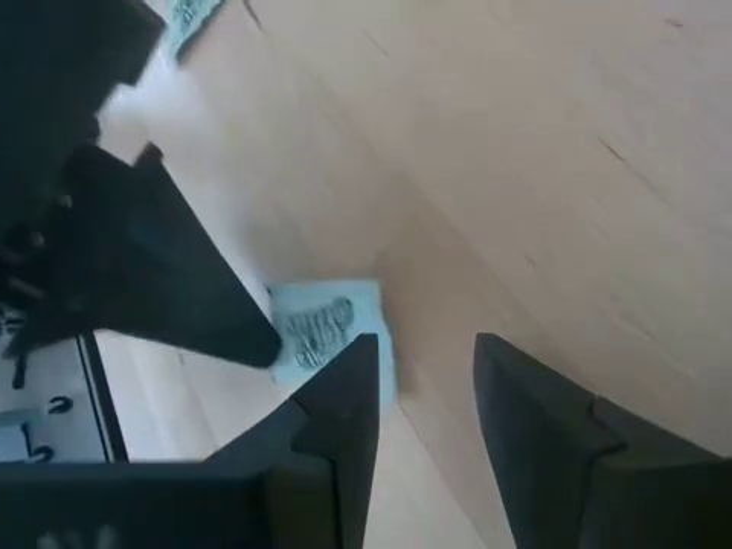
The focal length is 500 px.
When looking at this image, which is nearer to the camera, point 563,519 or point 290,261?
point 563,519

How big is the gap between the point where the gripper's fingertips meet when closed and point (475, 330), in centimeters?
1.4

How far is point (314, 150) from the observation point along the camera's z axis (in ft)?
0.533

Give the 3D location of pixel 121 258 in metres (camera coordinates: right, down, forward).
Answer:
(-0.067, -0.004, 0.138)

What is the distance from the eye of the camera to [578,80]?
3.92 inches

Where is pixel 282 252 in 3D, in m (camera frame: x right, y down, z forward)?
(-0.029, -0.008, 0.174)

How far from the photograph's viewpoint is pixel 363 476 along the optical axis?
78 millimetres

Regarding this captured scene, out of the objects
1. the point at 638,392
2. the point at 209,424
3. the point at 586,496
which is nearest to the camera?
the point at 586,496

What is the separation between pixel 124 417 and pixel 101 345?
2.18 inches

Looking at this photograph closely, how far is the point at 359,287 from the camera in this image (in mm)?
143

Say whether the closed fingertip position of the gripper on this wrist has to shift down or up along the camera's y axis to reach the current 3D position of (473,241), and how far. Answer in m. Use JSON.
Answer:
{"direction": "up", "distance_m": 0.027}

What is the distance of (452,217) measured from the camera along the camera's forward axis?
0.399ft

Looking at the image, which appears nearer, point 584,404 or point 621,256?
point 584,404

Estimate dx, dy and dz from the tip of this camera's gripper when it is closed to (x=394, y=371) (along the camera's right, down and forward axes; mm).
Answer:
(-8, 7, 25)

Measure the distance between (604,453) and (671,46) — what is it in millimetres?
75

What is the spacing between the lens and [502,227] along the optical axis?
0.365 feet

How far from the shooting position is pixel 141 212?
0.141 metres

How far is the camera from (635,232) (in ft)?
0.298

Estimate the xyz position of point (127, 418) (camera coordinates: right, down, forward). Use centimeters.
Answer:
(-13.1, 7.9, 27.5)

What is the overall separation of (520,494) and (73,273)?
12.0 centimetres

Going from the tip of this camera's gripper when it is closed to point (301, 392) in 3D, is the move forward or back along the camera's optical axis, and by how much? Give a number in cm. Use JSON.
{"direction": "back", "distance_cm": 3.5}

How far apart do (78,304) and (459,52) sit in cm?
11.9

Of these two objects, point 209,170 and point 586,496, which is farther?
point 209,170

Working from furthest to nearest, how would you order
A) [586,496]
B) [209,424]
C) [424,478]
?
1. [209,424]
2. [424,478]
3. [586,496]

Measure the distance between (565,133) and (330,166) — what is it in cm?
7.7

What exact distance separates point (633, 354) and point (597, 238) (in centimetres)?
2.3

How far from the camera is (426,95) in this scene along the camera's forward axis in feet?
0.424
